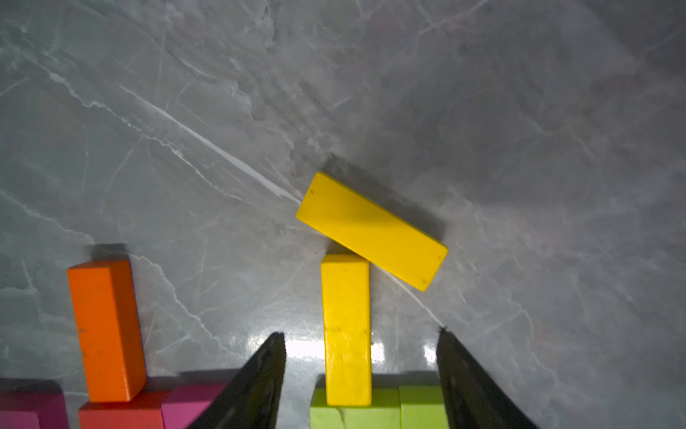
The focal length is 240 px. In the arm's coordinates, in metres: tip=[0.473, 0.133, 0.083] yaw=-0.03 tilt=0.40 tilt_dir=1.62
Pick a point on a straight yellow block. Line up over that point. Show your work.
Straight yellow block: pixel (346, 297)
Where the gripper would land: (355, 291)
Offset right in the image ≈ -0.006 m
Offset up in the image ≈ -0.003 m
Image right, in the arm's axes = (cos(yaw), sin(yaw)) = (cos(-0.03), sin(-0.03)) = (1.000, -0.030)
Image up, in the arm's axes = (-sin(yaw), cos(yaw)) = (0.030, 1.000)
Move = offset right * image right + offset up * image up = -0.006 * (1.000, -0.030) + (-0.003) * (0.030, 1.000) = (-0.006, -0.003) m
New position = tip + move = (0.473, 0.133) + (-0.006, -0.003) = (0.467, 0.130) m
Length of the move = sqrt((-0.006)^2 + (-0.003)^2) = 0.007 m
Lined up before moving (within 0.02 m)? 0.007 < 0.02, so yes
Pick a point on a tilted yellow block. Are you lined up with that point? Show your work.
Tilted yellow block: pixel (371, 230)
Where the gripper would land: (355, 291)
Offset right in the image ≈ 0.009 m
Offset up in the image ≈ 0.036 m
Image right, in the arm's axes = (cos(yaw), sin(yaw)) = (cos(-0.03), sin(-0.03)) = (1.000, -0.030)
Image up, in the arm's axes = (-sin(yaw), cos(yaw)) = (0.030, 1.000)
Move = offset right * image right + offset up * image up = 0.009 * (1.000, -0.030) + 0.036 * (0.030, 1.000) = (0.010, 0.036) m
New position = tip + move = (0.473, 0.133) + (0.010, 0.036) = (0.483, 0.169) m
Length of the move = sqrt(0.010^2 + 0.036^2) = 0.037 m
Lined up (within 0.02 m)? 0.037 >= 0.02, so no
